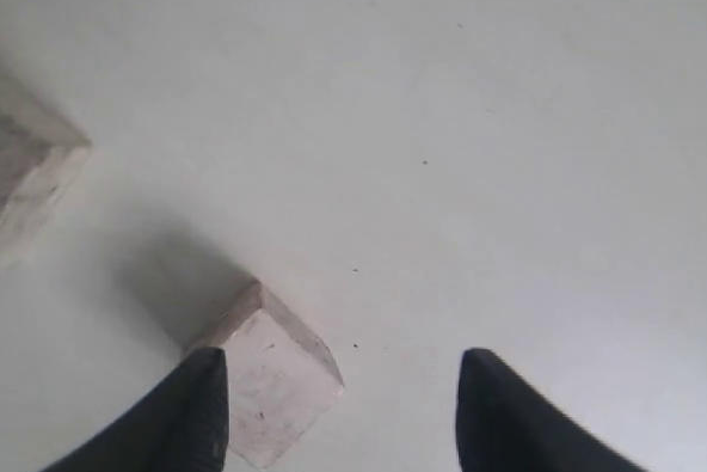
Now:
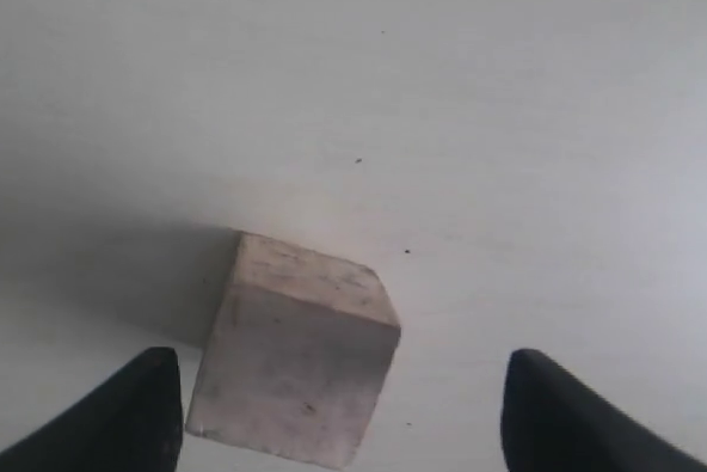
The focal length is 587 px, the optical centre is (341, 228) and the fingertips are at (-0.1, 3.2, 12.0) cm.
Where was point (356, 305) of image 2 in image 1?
[320, 360]
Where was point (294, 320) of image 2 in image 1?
[282, 351]
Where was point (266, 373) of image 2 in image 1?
[248, 378]
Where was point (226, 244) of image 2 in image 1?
[241, 283]
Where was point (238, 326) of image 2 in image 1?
[247, 337]
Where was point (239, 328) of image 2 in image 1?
[248, 338]
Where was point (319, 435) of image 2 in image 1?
[257, 438]
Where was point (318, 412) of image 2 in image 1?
[265, 421]
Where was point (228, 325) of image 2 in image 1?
[242, 334]
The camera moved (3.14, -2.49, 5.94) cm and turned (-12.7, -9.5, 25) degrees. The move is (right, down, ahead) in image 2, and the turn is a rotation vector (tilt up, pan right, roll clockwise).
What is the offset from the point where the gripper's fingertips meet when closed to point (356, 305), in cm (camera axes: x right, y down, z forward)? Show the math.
In image 1: (320, 360)
Lens distortion: small
Without the rotation = (320, 360) rotated by (12.7, 9.5, -25) degrees = (444, 208)
Shift in y = 208 − 305 = -97 px
Pixels from centre = 208 − 228 = -20 px
Depth = (focal length × move down − pixels from centre × move ahead) / shift = (587 × (-2.49) − (-20) × 5.94) / (-97) = (-1461.63 − (-118.8)) / (-97) = -1342.83 / (-97) = 13.8 cm
Right of the camera = (x − centre x) × depth / focal length = (356 − 341) × 13.8 / 587 = 0.4 cm
Down from the camera = (y − centre y) × depth / focal length = (305 − 228) × 13.8 / 587 = 1.8 cm
From the fingertips = (right, down, depth) − fingertips = (0.4, 1.8, 13.8) − (-0.1, 3.2, 12.0) = (0.5, -1.4, 1.8) cm
If I closed now, would that point be between the fingertips? no
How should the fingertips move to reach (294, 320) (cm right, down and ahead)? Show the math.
In image 1: (282, 351)
Lens distortion: small
Without the rotation = (282, 351) rotated by (12.7, 9.5, -25) degrees = (406, 215)
Shift in x = 406 − 294 = 112 px
Pixels from centre = 406 − 341 = 65 px
Depth = (focal length × move right − pixels from centre × move ahead) / shift = (587 × 3.14 − 65 × 5.94) / 112 = (1843.18 − 386.1) / 112 = 1457.08 / 112 = 13.0 cm
Right of the camera = (x − centre x) × depth / focal length = (294 − 341) × 13.0 / 587 = -1.0 cm
Down from the camera = (y − centre y) × depth / focal length = (320 − 228) × 13.0 / 587 = 2.0 cm
From the fingertips = (right, down, depth) − fingertips = (-1.0, 2.0, 13.0) − (-0.1, 3.2, 12.0) = (-0.9, -1.2, 1.0) cm
If I closed now, would that point be between the fingertips? maybe
